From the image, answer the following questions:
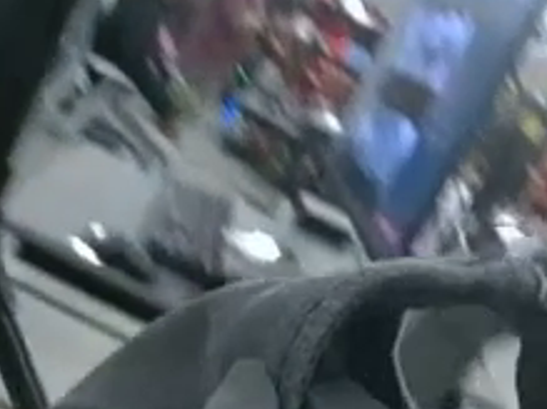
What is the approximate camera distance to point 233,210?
144.1cm

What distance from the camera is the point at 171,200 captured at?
144.3 cm

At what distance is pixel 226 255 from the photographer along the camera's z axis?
1.166m

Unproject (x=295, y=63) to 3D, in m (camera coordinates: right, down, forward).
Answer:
(0.090, -0.610, 3.595)

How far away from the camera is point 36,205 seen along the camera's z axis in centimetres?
115.4

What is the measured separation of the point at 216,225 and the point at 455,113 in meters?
0.499

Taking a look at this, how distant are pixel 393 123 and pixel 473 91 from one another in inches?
11.78

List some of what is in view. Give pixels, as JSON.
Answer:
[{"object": "dark fabric", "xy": [408, 337]}]

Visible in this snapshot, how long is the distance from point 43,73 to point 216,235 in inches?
30.74

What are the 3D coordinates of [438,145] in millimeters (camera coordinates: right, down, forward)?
(195, -69, 994)

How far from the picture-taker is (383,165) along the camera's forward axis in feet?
3.898

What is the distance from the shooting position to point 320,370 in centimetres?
9.9

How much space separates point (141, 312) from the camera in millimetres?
1099

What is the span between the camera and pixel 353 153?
4.676 ft
